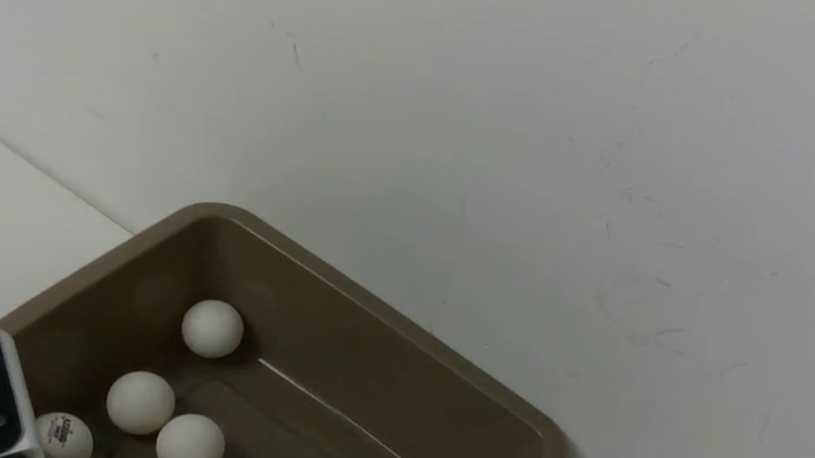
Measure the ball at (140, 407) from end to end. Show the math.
Physical span ~ 4.0 cm
Edges: (140, 372), (140, 434)
Apparent span = 434 - 372 = 62 px
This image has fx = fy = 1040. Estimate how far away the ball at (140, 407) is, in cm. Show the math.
Depth = focal length * physical span / apparent span = 1040 * 4.0 / 62 = 67.1 cm
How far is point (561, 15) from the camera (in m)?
0.50
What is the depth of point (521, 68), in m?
0.53
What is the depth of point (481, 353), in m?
0.67
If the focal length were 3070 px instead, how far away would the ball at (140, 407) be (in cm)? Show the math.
Depth = focal length * physical span / apparent span = 3070 * 4.0 / 62 = 198.1 cm
